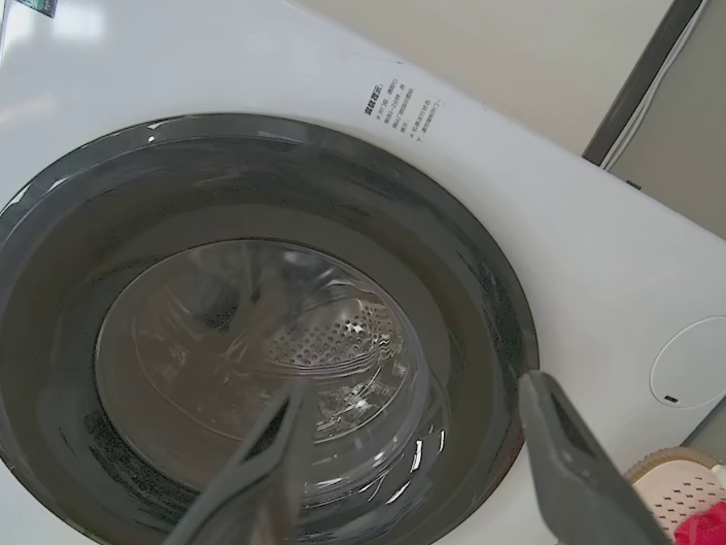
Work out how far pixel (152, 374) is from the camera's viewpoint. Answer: Approximately 51.2 cm
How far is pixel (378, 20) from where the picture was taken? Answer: Approximately 87.7 cm
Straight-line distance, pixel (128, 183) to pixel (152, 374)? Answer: Approximately 20.3 cm
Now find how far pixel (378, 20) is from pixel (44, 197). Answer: Approximately 64.8 cm
